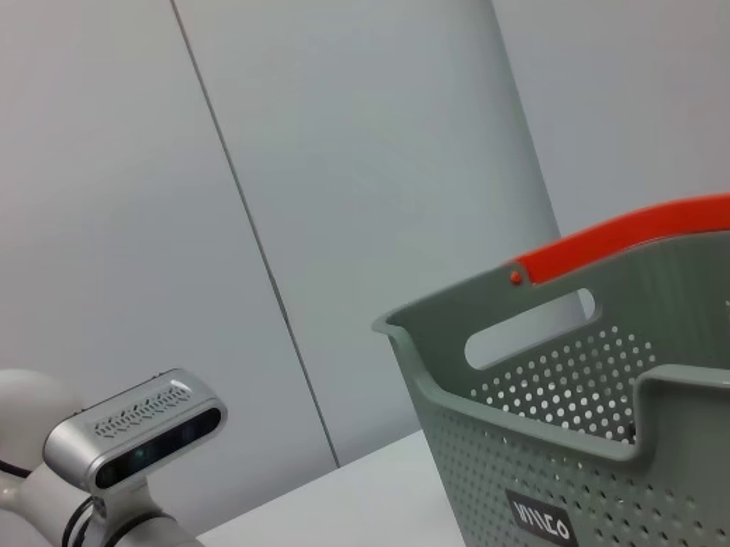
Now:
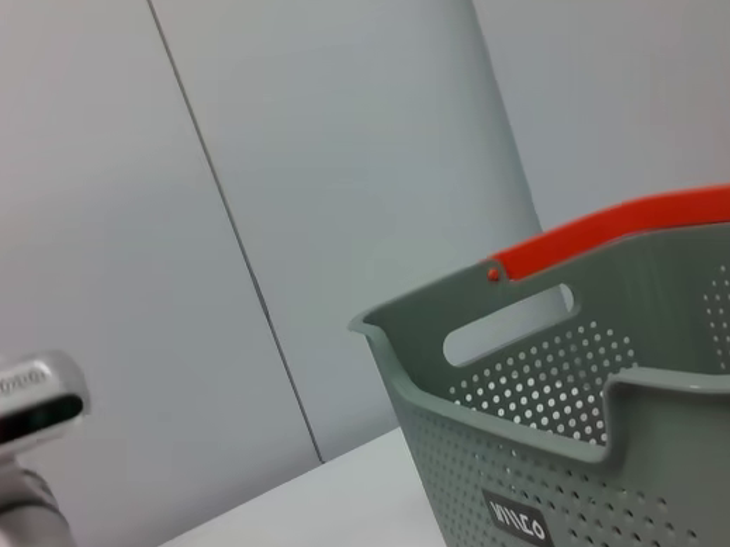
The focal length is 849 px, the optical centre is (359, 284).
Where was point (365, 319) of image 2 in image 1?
[388, 320]
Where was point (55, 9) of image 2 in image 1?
[82, 13]
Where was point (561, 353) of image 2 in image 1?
[583, 357]
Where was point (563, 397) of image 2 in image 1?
[584, 401]
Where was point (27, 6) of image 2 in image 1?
[54, 9]
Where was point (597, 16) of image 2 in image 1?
[619, 22]
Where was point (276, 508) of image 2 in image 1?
[293, 510]
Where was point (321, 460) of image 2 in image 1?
[338, 463]
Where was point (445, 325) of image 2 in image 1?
[467, 327]
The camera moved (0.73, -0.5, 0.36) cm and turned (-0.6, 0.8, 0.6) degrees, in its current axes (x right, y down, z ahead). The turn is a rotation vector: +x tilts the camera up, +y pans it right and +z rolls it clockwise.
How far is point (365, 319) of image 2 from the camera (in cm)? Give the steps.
Same point in image 1: (388, 320)
Lens distortion: small
Without the rotation = (388, 320) rotated by (0.6, -0.8, -0.6) degrees = (376, 311)
Parallax in x = 376 - 365 = 11 px
Pixels from centre = 376 - 359 = 17 px
Depth = (focal length * move right - pixels from centre * move ahead) / parallax = (849 * 0.73 - 17 * 0.36) / 11 = (619.77 - 6.12) / 11 = 613.65 / 11 = 55.8 cm
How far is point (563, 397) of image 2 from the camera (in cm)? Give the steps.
Same point in image 1: (584, 401)
Lens distortion: small
Without the rotation = (584, 401) rotated by (0.6, -0.8, -0.6) degrees = (572, 389)
Parallax in x = 572 - 563 = 9 px, too small to triangulate
Depth: about 63.1 cm
